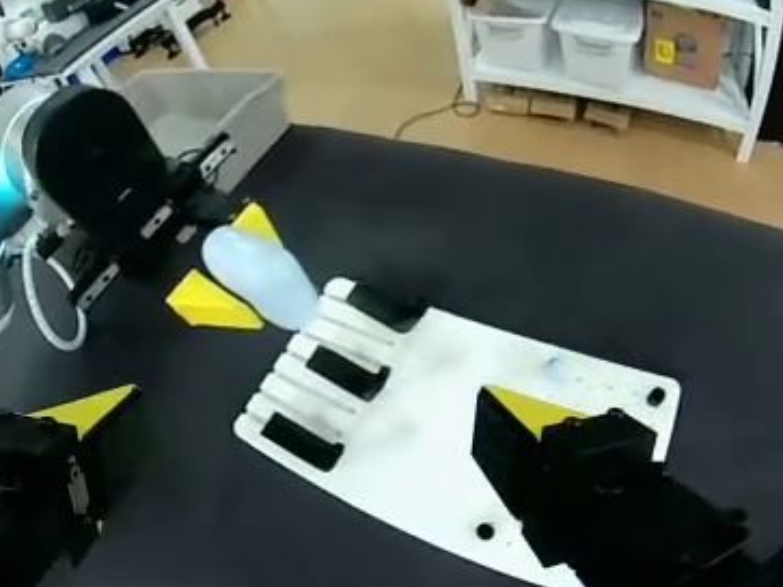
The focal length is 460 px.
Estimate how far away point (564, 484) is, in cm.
6.2
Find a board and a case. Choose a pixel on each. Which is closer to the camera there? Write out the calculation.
Board: pixel (438, 454), depth ≈ 26.9 cm
Case: pixel (255, 277), depth ≈ 18.2 cm
Comparison: 18.2 < 26.9
Answer: case
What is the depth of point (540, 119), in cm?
156.0
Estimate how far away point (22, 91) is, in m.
0.32
